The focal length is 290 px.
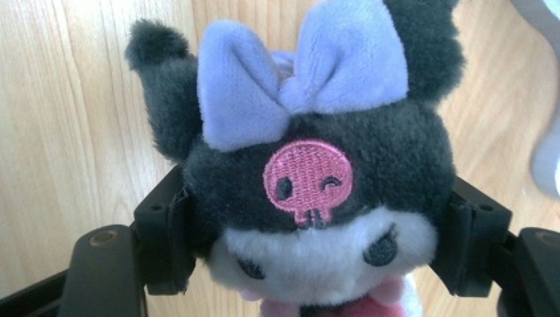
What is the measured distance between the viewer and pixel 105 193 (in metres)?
0.181

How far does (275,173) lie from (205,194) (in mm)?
19

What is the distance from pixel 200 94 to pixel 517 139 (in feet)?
0.629

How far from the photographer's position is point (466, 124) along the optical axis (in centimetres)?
16.7

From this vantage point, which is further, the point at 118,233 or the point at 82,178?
the point at 82,178

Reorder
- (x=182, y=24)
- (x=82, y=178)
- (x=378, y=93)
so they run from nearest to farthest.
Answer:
(x=378, y=93) → (x=182, y=24) → (x=82, y=178)

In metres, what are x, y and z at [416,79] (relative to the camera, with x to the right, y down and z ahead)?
(0.031, -0.018, 0.064)

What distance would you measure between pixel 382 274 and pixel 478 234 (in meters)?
0.024

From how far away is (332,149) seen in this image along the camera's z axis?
62 millimetres

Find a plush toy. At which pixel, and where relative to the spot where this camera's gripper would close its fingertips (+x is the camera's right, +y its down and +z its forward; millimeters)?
(317, 172), offset (0, -3, -49)

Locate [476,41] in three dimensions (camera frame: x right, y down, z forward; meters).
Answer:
(0.105, -0.062, 0.152)

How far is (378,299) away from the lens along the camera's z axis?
7.2cm

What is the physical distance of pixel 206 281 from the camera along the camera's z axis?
8.05 inches

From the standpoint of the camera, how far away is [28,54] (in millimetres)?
154

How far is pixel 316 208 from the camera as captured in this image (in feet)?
0.214

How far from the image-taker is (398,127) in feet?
0.207

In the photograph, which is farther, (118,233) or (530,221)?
(530,221)

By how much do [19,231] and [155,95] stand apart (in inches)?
7.85
